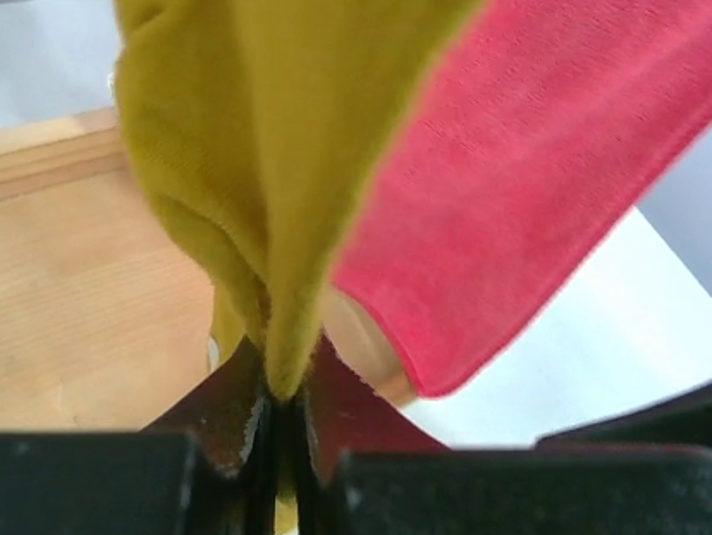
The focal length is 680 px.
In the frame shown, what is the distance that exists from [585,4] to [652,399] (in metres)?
0.375

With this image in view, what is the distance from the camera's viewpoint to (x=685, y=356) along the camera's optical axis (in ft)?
1.859

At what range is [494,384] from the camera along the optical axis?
474 mm

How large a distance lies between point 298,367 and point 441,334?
277mm

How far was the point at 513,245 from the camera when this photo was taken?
1.067 ft

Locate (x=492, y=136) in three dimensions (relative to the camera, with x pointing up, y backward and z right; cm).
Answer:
(5.5, -28.8, 5.7)

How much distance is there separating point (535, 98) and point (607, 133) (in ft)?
0.104

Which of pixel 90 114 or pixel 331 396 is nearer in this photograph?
pixel 331 396

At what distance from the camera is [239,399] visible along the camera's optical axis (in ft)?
0.310

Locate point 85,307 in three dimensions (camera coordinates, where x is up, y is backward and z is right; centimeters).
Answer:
(-2.3, -37.4, -15.5)

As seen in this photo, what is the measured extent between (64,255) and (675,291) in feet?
1.624

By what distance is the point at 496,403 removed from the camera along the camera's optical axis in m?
0.467

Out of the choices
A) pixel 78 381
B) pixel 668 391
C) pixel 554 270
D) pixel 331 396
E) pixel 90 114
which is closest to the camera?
pixel 331 396

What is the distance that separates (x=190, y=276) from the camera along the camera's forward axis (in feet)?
1.351

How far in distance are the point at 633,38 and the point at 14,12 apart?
422 millimetres

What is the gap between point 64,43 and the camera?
46.3 cm

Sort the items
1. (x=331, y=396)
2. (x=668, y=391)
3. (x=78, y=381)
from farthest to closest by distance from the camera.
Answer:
(x=668, y=391), (x=78, y=381), (x=331, y=396)

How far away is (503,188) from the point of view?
1.020 ft

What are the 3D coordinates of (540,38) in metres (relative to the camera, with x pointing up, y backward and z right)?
(0.084, -0.251, 0.068)

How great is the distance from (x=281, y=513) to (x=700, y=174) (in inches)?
25.25

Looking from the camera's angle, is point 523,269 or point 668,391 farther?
point 668,391

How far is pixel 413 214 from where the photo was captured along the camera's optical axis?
341 mm

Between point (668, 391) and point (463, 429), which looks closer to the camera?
point (463, 429)
